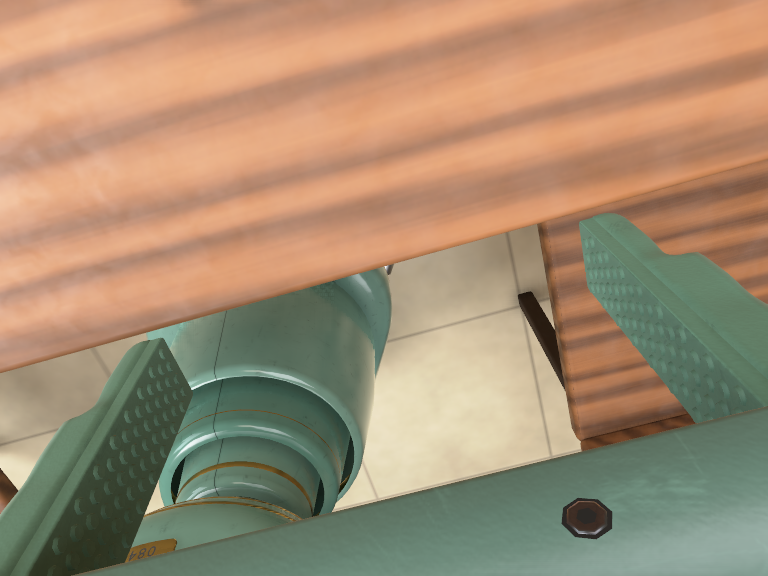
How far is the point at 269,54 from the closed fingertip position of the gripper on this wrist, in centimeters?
27.5

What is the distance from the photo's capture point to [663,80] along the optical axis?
1.270 feet

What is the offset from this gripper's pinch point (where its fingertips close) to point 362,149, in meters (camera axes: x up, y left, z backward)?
(0.102, 0.012, -0.246)

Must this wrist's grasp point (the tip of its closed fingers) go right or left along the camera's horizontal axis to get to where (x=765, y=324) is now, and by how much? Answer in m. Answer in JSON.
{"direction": "right", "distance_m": 0.063}

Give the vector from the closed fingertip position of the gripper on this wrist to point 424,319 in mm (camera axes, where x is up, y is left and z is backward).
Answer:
(-69, -99, -1217)

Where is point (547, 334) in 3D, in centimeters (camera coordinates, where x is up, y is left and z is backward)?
(-9.5, -33.6, -118.1)

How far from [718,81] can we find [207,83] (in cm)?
34.1

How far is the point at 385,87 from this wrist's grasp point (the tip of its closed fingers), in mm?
267

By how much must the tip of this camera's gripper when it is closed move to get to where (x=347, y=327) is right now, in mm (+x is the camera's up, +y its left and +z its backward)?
(-58, 57, -788)

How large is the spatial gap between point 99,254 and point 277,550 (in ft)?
1.364

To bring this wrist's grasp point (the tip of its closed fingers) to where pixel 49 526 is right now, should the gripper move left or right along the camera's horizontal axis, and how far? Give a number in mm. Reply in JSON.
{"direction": "left", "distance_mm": 54}

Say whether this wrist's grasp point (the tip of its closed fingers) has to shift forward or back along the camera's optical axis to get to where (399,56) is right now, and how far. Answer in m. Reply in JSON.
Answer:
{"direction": "forward", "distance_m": 0.220}

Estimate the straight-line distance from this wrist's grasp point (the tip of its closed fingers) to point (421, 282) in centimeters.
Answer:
117.5

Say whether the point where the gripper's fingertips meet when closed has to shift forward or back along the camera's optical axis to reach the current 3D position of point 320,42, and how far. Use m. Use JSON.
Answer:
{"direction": "forward", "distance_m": 0.214}

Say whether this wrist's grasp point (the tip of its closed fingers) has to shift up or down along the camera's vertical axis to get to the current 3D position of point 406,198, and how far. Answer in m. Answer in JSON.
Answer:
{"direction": "up", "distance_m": 0.071}

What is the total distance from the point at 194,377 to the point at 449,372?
790mm

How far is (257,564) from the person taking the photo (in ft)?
0.204

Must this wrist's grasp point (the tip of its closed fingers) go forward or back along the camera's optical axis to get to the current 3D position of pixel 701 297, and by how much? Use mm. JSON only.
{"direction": "back", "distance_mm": 51}

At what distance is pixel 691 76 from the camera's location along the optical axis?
0.387 metres

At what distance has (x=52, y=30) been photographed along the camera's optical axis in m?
0.356
